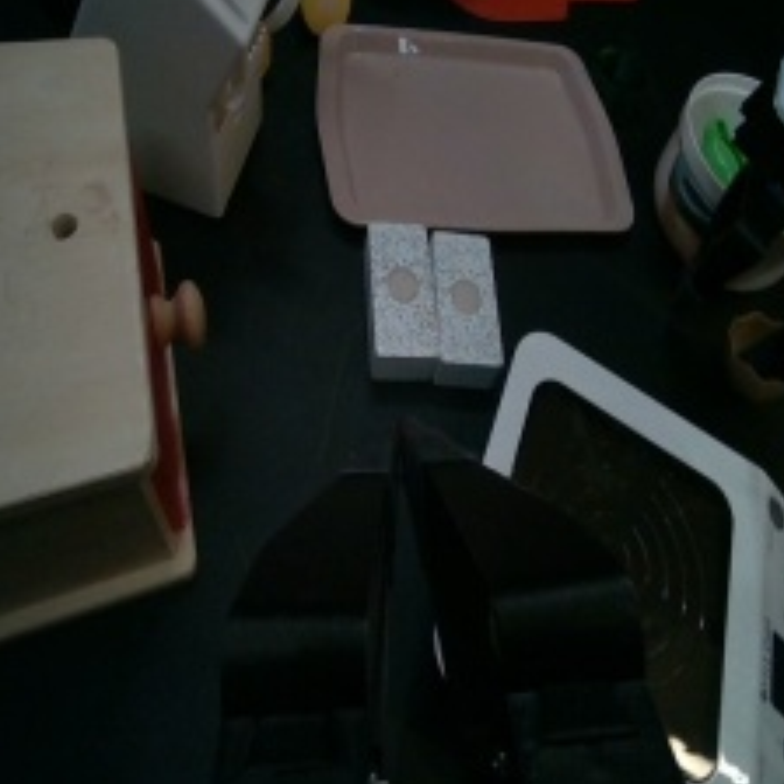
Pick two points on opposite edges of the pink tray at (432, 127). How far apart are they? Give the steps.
Physical size ≈ 24.6 cm
Edges: (319, 122), (612, 140)
Size in pixels = √((612 − 319)² + (140 − 122)²) = 294 px
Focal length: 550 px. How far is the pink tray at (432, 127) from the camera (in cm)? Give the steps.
Depth = focal length × physical size / size in pixels = 550 × 24.6 / 294 = 46.0 cm
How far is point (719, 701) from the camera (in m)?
0.257
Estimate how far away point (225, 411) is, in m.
0.317
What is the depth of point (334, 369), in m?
0.339
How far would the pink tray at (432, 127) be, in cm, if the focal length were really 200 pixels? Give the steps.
Depth = focal length × physical size / size in pixels = 200 × 24.6 / 294 = 16.7 cm
